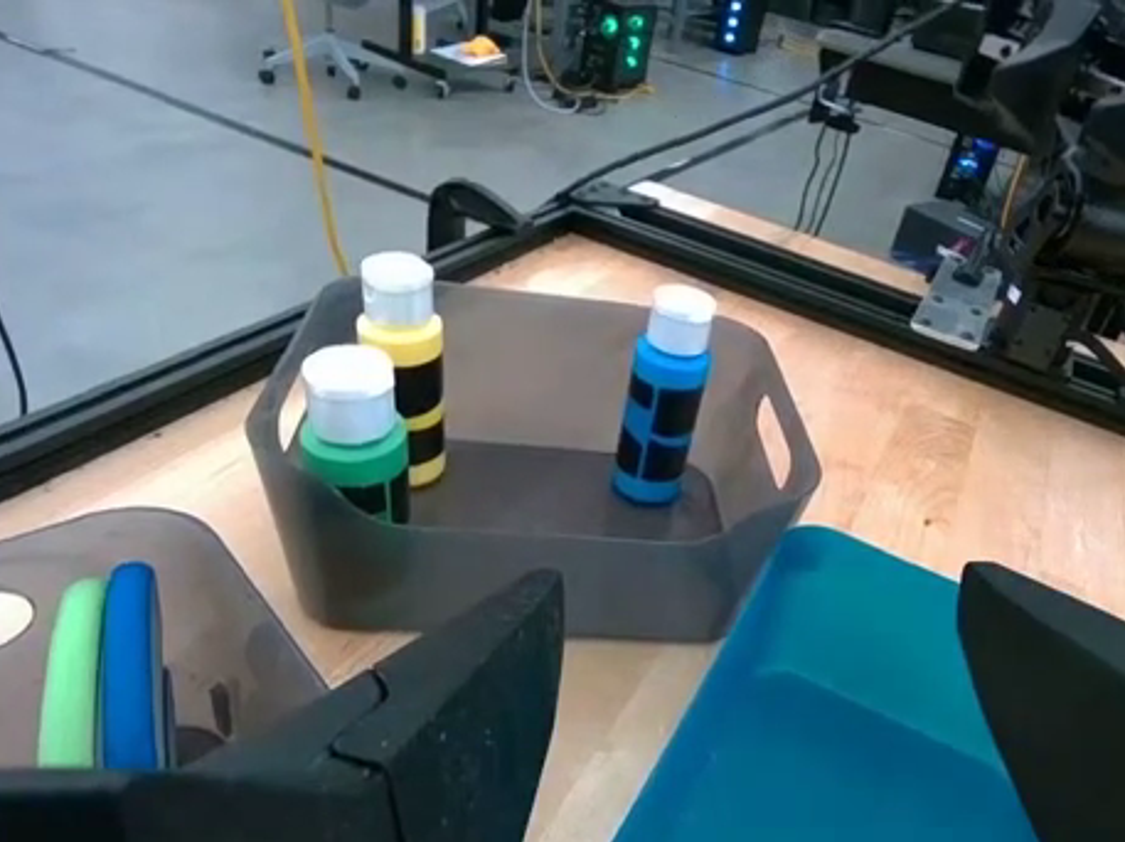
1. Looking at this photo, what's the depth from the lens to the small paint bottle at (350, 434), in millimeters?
Somewhere near 251 mm.
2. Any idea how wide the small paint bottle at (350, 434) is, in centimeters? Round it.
Close to 3 cm.
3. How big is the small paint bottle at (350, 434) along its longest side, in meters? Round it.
Roughly 0.05 m at its longest.
